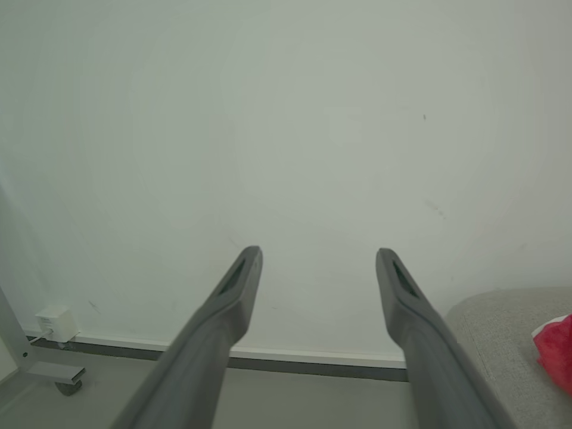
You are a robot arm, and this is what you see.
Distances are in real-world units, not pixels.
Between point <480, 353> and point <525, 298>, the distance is 11.7 centimeters.
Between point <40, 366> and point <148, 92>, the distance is 75.5 centimeters.
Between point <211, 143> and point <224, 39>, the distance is 18.3 centimeters.
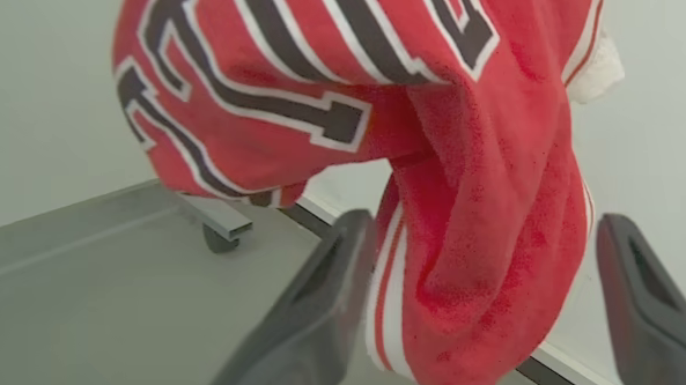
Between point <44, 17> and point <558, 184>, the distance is 78.1 centimeters.
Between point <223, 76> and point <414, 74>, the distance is 3.7 centimeters.
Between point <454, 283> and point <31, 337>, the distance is 88.7 centimeters.
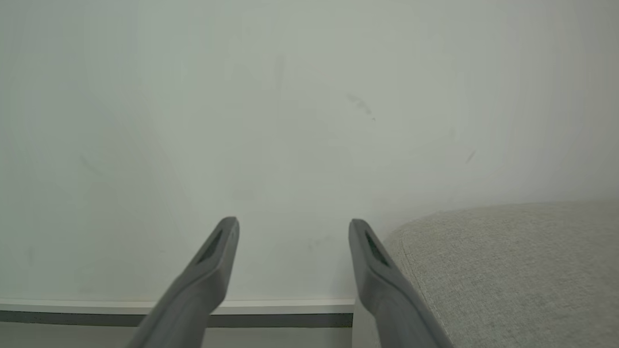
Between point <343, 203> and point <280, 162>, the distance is 11.7 centimeters.
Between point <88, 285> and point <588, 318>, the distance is 71.6 centimeters.
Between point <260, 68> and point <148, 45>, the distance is 14.5 centimeters.
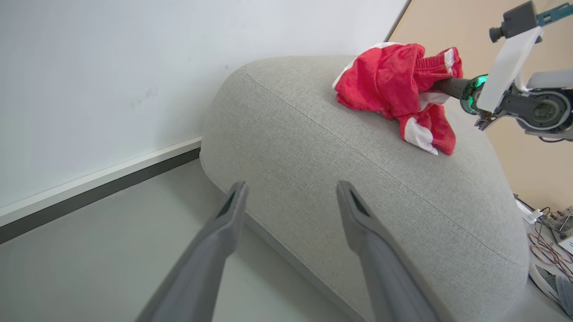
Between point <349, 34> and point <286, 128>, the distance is 83.7 centimeters.
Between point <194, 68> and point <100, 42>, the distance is 16.4 centimeters.
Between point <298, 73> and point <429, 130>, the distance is 21.3 centimeters.
